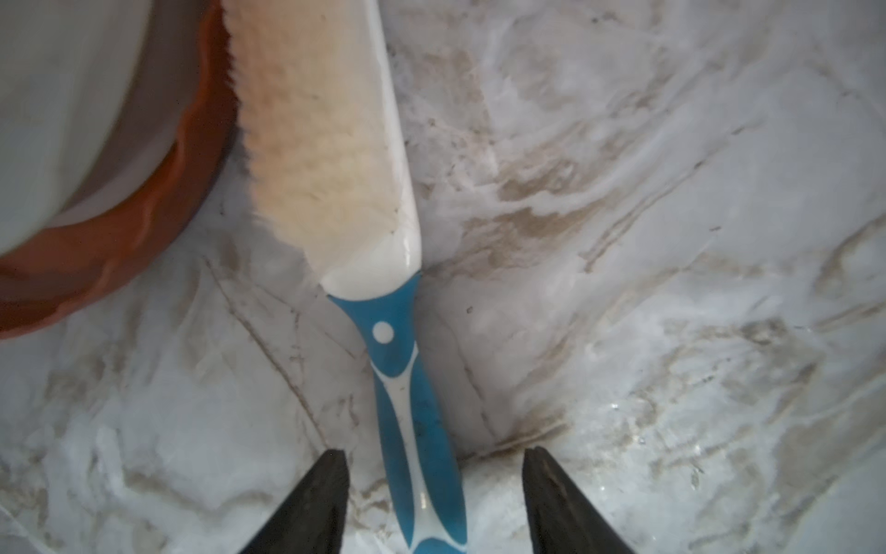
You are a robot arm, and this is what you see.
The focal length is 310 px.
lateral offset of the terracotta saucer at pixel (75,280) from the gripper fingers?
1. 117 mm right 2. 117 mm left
2
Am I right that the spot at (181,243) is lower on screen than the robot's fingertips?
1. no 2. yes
1
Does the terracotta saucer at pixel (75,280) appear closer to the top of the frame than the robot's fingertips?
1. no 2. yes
2
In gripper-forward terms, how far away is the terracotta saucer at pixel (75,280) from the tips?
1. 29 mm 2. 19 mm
1
